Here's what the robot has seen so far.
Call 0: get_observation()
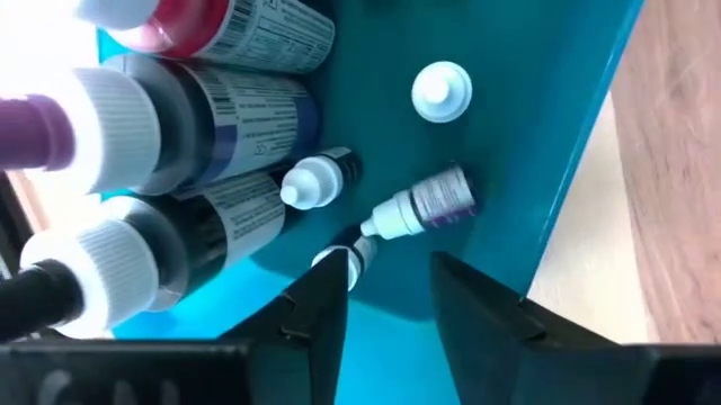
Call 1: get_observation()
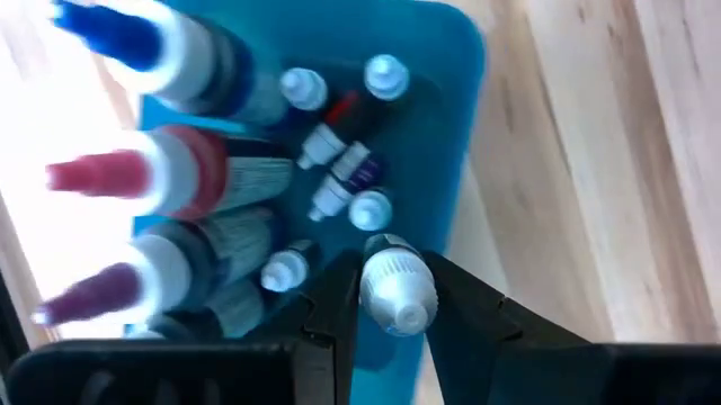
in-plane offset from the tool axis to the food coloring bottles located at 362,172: 0.4in left and 0.4in up
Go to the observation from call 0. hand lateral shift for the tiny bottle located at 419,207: 0.4in right
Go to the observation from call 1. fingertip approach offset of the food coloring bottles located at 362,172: 2.9in
